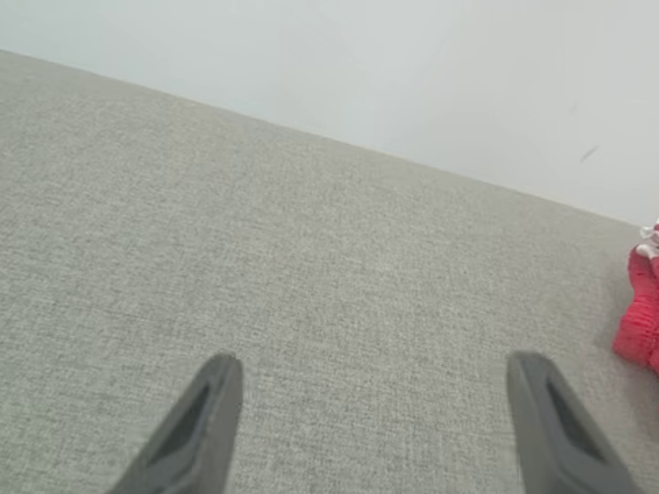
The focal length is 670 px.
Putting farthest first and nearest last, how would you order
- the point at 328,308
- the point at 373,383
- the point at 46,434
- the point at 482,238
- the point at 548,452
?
1. the point at 482,238
2. the point at 328,308
3. the point at 373,383
4. the point at 46,434
5. the point at 548,452

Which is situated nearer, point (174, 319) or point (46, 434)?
point (46, 434)

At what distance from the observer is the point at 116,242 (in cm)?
28.2

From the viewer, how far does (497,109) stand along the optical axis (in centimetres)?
64.1

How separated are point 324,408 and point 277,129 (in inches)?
10.42

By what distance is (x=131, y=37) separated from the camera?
63.0 cm

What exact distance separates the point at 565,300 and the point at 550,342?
0.047 metres

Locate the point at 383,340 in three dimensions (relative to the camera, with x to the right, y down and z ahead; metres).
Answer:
(0.022, 0.038, 0.265)

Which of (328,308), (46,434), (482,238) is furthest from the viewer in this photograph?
(482,238)

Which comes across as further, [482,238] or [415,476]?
[482,238]

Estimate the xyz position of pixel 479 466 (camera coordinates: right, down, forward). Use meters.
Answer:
(0.053, 0.076, 0.220)

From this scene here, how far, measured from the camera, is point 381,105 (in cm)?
64.6

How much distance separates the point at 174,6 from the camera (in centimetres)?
61.7

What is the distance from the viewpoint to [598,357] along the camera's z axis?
29.2 cm

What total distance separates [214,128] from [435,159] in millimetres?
296

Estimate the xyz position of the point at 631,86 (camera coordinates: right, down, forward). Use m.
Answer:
(0.281, -0.149, 0.625)

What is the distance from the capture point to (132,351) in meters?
0.231

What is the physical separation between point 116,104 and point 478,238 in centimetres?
23.2

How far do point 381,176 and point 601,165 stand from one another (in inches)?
13.12

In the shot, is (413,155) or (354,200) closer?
(354,200)

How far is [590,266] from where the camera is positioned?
1.238ft

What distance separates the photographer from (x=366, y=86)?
0.639 meters

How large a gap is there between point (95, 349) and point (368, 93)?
0.464m
